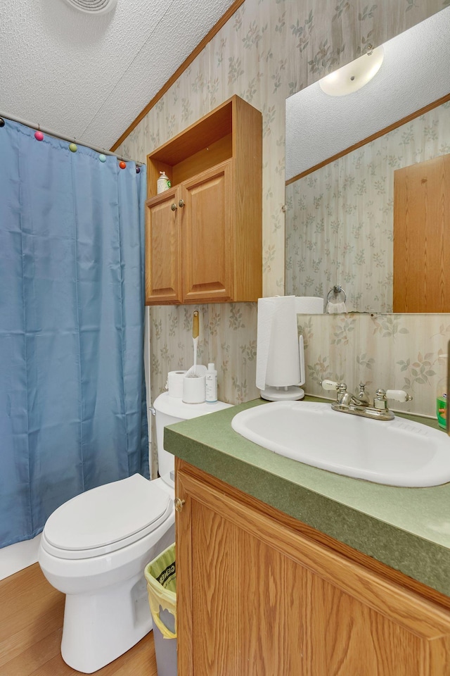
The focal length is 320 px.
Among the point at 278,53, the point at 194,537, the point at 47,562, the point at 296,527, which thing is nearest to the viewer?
the point at 296,527

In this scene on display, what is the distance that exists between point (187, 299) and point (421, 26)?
3.71 ft

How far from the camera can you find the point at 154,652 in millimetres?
1171

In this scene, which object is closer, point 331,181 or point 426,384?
point 426,384

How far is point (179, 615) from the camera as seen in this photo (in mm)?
831

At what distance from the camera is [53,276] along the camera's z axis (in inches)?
59.7

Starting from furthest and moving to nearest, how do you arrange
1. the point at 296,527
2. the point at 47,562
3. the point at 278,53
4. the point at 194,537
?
1. the point at 278,53
2. the point at 47,562
3. the point at 194,537
4. the point at 296,527

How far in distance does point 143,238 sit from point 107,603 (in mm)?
1652

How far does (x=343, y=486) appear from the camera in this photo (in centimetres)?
55

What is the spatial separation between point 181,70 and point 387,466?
200 cm

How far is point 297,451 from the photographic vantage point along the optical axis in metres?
0.66

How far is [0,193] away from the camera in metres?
1.37

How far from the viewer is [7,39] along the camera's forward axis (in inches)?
54.8

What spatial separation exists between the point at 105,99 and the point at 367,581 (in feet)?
7.63

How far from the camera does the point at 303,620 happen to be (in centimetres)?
56

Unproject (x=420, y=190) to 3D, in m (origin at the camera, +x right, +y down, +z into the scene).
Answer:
(0.56, -0.42, 0.91)

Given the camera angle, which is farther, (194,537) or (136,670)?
(136,670)

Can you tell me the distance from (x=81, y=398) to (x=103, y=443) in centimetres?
28

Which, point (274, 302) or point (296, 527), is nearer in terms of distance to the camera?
point (296, 527)

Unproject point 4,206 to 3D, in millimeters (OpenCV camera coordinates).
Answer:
(-953, -567, 1376)

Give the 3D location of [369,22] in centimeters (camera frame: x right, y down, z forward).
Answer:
(45, -98, 99)

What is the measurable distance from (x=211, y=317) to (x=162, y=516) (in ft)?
2.86

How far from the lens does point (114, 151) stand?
7.26 ft
